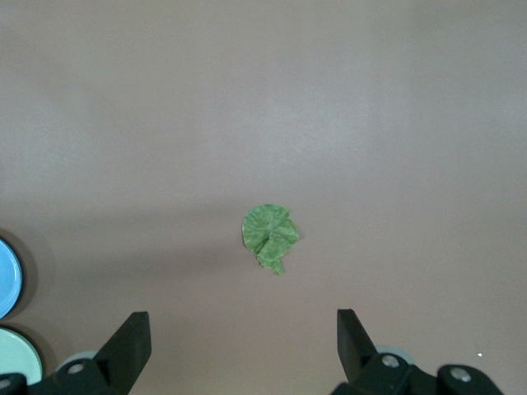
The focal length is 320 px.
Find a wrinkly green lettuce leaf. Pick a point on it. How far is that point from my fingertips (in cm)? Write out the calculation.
Where the fingertips would meet: pixel (244, 314), depth ~ 16.4 cm
Wrinkly green lettuce leaf: pixel (269, 234), depth ~ 62.5 cm
Forward = object depth - fingertip depth = 62.5 - 16.4 = 46.1 cm
Right of the fingertips ~ 1.9 cm
Down from the fingertips ~ 0.9 cm
Total distance = sqrt(forward**2 + right**2 + down**2) = sqrt(46.1**2 + 1.9**2 + 0.9**2) = 46.1 cm
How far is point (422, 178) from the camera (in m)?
0.63
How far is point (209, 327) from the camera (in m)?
0.65
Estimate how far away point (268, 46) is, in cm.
59.4
